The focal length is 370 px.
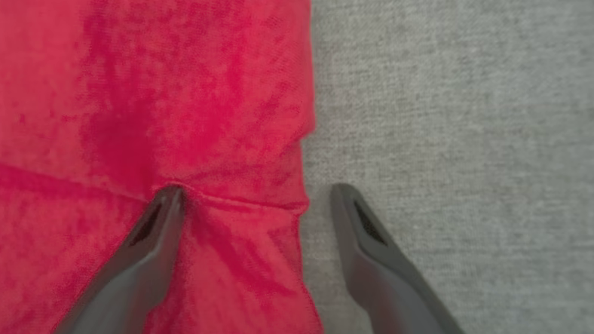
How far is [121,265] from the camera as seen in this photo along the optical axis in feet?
0.24

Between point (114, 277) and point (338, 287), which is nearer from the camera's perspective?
point (114, 277)

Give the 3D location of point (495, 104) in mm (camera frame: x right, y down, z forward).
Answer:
(49, -16, 100)

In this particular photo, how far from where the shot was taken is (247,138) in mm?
94

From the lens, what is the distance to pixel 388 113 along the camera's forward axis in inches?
3.95

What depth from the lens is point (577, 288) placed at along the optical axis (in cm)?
9.1

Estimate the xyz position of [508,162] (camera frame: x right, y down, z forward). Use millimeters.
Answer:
(50, -1, 97)

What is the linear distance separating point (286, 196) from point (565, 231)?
0.210 ft

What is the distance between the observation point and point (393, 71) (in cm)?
10.3

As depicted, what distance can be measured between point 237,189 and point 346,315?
4.0 cm

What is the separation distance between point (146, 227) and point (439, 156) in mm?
74

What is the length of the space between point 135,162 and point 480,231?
0.291ft

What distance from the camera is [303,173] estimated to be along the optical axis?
9.8cm

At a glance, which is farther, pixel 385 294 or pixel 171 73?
pixel 171 73

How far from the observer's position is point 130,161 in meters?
0.10

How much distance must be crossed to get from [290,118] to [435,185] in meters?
0.04

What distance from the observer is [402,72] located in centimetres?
10.3

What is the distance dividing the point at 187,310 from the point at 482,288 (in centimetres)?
6.9

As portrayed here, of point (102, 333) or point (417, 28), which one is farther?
point (417, 28)

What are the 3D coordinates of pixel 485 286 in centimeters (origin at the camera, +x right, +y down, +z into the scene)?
(4.3, 2.7, 9.1)

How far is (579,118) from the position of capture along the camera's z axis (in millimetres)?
98
